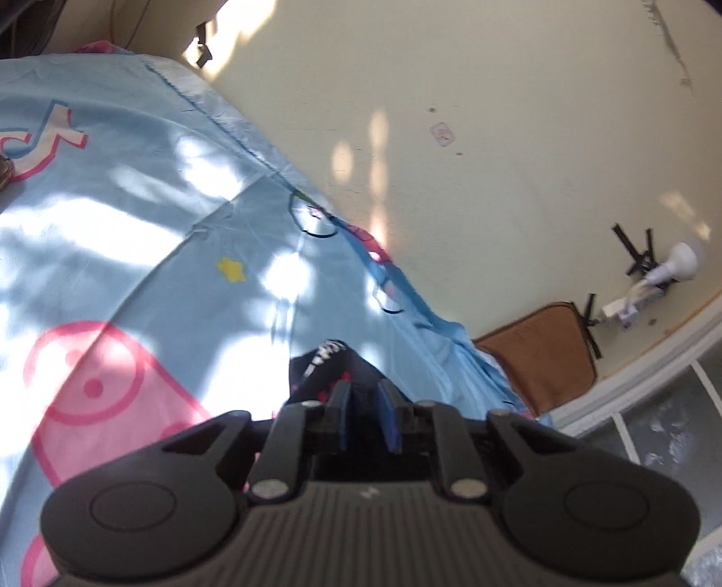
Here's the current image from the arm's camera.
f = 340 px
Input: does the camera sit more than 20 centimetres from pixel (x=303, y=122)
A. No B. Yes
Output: B
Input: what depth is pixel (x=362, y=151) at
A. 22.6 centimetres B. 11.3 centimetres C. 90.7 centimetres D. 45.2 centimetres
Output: D
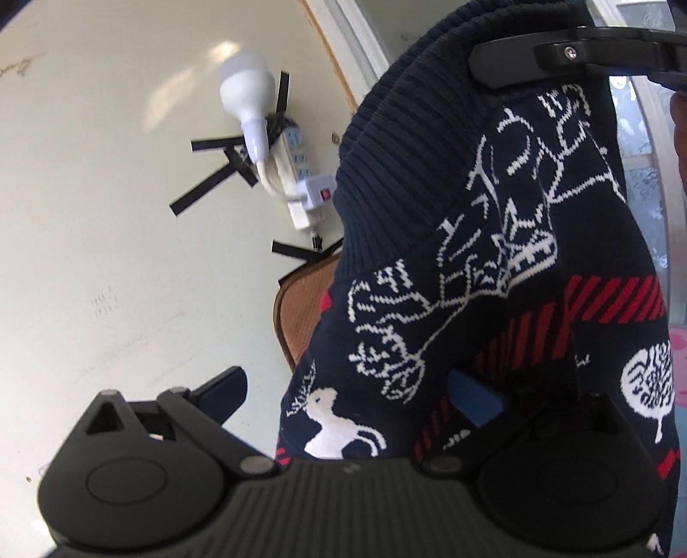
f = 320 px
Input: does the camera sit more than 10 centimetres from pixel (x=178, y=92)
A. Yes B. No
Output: A
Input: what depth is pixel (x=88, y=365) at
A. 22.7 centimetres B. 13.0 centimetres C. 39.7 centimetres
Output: A
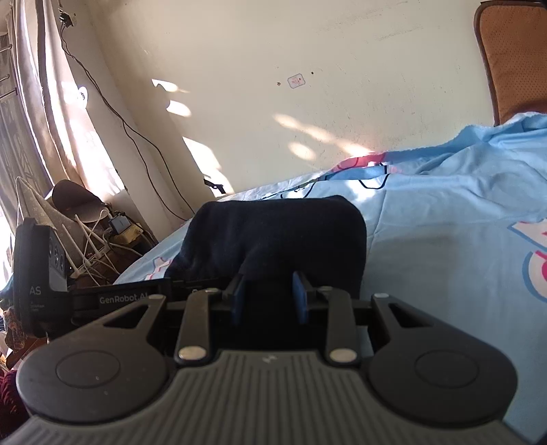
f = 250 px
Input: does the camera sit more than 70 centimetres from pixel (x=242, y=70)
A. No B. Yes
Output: A
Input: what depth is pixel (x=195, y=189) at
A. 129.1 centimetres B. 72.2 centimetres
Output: B
